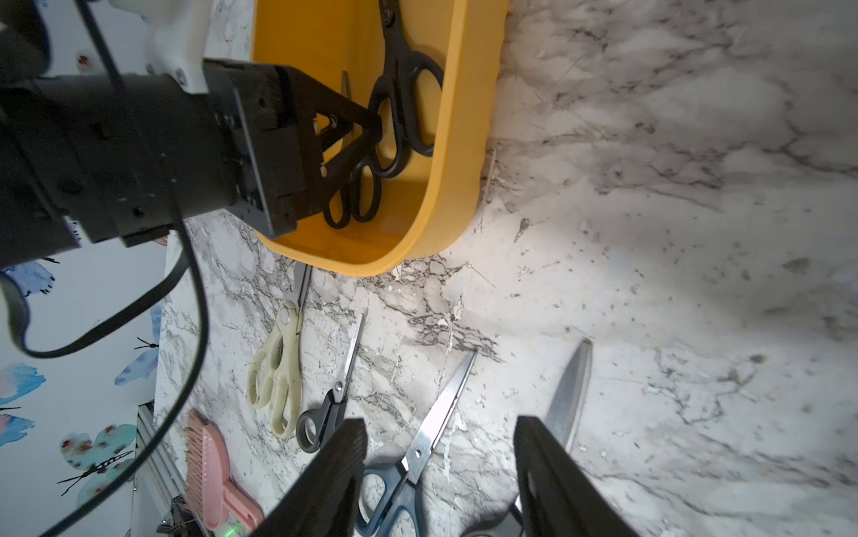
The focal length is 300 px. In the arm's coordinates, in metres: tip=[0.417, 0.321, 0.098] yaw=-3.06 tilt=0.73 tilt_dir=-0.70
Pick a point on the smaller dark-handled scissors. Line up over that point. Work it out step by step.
Smaller dark-handled scissors: pixel (320, 420)
Spot straight below the gripper: (516, 366)
Offset right in the picture ~ -0.166 m
Offset up in the picture ~ -0.067 m
Picture right, in the arm's axes = (cos(yaw), sin(yaw)) = (cos(-3.06), sin(-3.06)) = (-0.997, -0.082)
Picture up, in the arm's axes = (-sin(yaw), cos(yaw)) = (0.082, -0.997)
Move = offset right * picture right + offset up * picture up = -0.166 * (-0.997, -0.082) + (-0.067) * (0.082, -0.997) = (0.160, 0.080) m
New position = tip + move = (0.417, 0.321) + (0.160, 0.080) = (0.577, 0.401) m
Length of the move = sqrt(0.160**2 + 0.080**2) = 0.179 m
Already lined up (within 0.02 m)? 0.179 >= 0.02, so no
